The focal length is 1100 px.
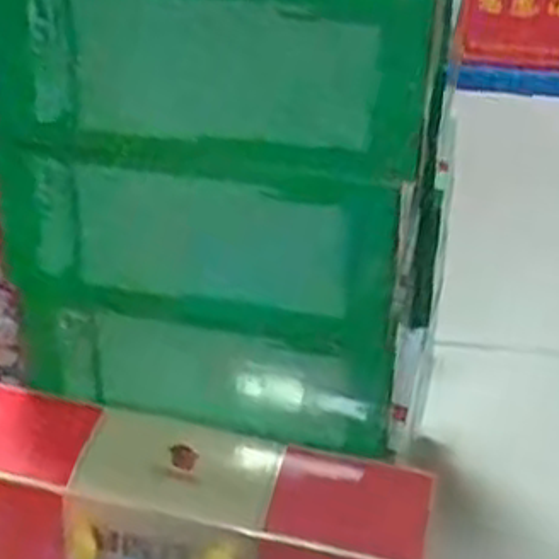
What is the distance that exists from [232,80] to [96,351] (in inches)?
11.98

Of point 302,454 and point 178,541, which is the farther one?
point 302,454

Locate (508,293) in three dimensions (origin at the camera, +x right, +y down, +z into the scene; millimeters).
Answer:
(363, 22, 1780)

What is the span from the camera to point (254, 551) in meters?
0.931

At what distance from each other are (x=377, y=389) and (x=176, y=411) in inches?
7.32

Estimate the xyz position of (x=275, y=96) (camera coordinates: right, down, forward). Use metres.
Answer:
(-0.003, -0.137, 0.818)

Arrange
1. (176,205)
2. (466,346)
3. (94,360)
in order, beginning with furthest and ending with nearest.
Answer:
(466,346), (94,360), (176,205)

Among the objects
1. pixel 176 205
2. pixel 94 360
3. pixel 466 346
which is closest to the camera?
pixel 176 205

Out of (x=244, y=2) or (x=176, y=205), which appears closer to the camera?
(x=244, y=2)

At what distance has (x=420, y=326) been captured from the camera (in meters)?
1.195

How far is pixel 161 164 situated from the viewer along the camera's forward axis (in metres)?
0.866

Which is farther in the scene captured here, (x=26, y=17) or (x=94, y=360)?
(x=94, y=360)

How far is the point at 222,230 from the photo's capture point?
35.34 inches

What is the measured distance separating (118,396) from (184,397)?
0.203 feet

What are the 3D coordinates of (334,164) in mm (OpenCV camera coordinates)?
(43, -89, 853)

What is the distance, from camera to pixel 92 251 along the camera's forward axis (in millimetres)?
918

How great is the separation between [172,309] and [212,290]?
4.5 centimetres

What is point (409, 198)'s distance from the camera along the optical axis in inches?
34.99

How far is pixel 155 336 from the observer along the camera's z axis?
973 millimetres

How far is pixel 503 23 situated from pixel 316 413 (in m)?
1.191

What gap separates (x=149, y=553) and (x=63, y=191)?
12.42 inches

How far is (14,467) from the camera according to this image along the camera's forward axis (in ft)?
3.227

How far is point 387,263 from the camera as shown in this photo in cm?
92.7
